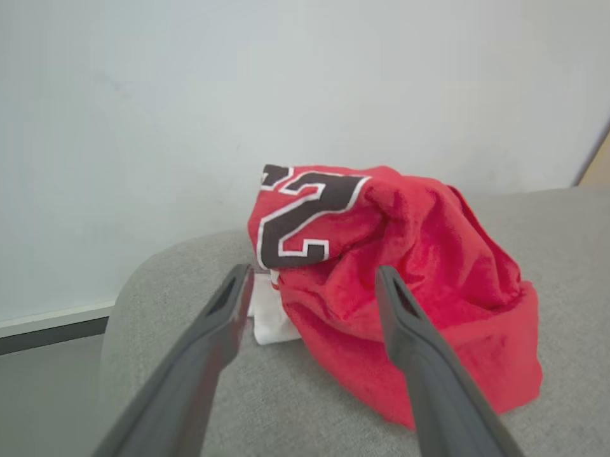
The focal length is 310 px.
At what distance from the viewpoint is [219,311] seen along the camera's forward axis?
0.277 ft

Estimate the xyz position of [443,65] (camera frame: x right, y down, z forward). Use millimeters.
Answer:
(257, -303, 579)

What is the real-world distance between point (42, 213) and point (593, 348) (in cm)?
63.5

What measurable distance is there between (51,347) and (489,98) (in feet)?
3.216

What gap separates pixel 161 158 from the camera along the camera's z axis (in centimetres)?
48.3

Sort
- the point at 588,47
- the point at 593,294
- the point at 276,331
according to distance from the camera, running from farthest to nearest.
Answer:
1. the point at 588,47
2. the point at 593,294
3. the point at 276,331

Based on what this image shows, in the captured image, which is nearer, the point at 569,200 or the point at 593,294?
the point at 593,294

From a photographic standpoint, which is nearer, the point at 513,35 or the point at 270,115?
the point at 270,115

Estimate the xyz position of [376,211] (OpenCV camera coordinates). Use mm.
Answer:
(38, -9, 166)

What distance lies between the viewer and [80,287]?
0.534 m

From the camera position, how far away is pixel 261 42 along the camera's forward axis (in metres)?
0.453

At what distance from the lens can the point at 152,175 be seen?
49.1 centimetres

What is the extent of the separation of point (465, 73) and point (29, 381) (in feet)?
3.078

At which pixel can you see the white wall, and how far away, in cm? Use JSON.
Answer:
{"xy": [101, 126], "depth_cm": 43.2}

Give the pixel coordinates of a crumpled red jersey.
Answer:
(420, 272)

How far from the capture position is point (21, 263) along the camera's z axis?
0.477m

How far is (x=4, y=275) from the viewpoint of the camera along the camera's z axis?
0.473 m

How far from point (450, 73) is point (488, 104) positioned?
0.147 metres

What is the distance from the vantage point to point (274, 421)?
0.485 ft
